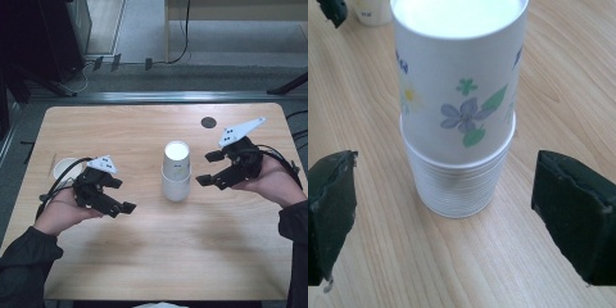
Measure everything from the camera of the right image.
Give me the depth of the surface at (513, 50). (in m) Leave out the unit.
0.119
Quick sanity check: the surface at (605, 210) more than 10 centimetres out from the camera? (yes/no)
no
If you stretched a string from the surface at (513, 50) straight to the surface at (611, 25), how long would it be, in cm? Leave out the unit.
32.3
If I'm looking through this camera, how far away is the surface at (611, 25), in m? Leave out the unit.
0.373
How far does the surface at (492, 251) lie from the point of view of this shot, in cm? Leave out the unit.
23.5
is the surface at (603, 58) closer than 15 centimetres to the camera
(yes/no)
no
